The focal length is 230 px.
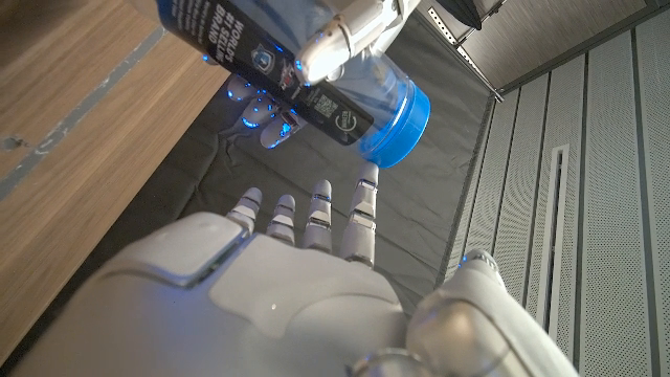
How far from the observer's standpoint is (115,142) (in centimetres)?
32.0

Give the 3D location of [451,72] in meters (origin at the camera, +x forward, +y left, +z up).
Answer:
(0.912, -0.442, 0.449)

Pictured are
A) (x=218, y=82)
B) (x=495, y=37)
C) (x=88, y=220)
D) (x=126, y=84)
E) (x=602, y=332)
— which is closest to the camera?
(x=126, y=84)

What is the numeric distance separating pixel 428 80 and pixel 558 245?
102.3 cm

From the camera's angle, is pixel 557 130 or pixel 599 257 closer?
pixel 599 257

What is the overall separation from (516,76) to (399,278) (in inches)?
77.08

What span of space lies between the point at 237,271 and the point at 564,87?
2178 mm

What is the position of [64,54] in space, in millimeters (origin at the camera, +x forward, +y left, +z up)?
(200, 236, 112)

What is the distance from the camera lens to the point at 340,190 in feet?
2.157

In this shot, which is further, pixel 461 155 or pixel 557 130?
pixel 557 130

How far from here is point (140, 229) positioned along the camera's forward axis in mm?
455

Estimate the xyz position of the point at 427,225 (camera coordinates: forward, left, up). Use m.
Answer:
(0.780, -0.297, -0.090)

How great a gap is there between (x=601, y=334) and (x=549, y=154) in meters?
0.907

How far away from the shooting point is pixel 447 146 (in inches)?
33.89

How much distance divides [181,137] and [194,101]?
87mm

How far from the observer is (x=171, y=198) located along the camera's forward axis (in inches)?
19.05

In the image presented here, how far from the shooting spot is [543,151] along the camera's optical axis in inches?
56.35

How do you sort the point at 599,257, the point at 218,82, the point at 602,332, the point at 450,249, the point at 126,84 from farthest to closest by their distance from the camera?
1. the point at 599,257
2. the point at 602,332
3. the point at 450,249
4. the point at 218,82
5. the point at 126,84

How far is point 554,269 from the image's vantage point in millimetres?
1120

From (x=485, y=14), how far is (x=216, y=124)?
5.907ft

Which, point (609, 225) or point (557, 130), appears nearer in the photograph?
point (609, 225)

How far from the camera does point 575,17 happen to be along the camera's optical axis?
1385 mm

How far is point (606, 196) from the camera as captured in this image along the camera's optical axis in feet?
3.579
